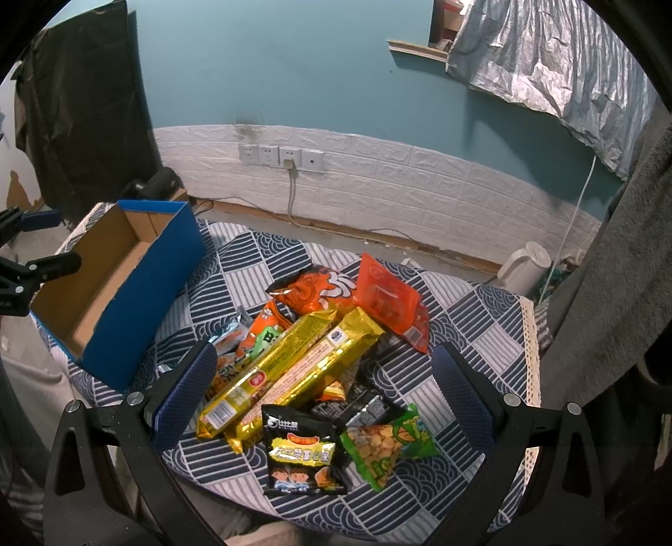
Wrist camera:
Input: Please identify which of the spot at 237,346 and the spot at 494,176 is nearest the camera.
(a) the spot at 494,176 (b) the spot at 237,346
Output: b
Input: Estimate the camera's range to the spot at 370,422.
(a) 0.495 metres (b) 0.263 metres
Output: b
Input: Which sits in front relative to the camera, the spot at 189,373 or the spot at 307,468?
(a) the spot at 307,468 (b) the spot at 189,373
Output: b
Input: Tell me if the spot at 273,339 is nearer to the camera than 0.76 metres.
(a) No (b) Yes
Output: b
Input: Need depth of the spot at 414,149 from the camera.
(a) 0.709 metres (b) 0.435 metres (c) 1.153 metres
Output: a
